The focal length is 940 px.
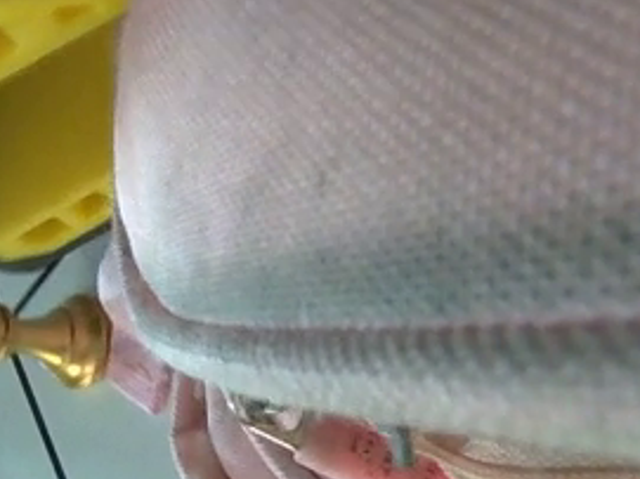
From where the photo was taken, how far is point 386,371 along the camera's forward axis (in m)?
0.074

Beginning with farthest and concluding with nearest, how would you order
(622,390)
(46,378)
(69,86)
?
1. (46,378)
2. (69,86)
3. (622,390)

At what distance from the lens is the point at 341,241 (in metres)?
0.080

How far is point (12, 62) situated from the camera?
131 millimetres

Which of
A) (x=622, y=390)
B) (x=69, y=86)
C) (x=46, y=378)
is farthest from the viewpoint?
(x=46, y=378)

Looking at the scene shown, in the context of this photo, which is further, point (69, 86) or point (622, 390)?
point (69, 86)

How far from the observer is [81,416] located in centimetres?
29.1

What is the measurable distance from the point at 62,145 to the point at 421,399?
0.426ft

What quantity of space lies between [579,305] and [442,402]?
1.3 cm

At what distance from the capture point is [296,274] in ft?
0.276

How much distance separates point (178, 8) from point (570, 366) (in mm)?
64

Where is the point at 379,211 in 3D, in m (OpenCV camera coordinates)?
(0.005, -0.002, 0.077)

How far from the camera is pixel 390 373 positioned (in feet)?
0.241

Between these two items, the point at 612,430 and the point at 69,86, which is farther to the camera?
the point at 69,86

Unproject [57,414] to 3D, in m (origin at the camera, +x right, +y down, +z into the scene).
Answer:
(-0.086, 0.057, 0.299)

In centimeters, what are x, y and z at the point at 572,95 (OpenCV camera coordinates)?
(1.8, -1.0, 6.7)

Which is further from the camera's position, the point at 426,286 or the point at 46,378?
the point at 46,378

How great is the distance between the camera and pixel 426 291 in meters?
0.073

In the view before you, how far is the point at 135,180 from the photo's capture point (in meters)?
0.108

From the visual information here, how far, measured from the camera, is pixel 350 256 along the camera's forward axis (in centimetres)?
7.9

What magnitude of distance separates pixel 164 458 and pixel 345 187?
0.202 metres

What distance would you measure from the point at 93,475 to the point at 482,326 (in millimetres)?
240
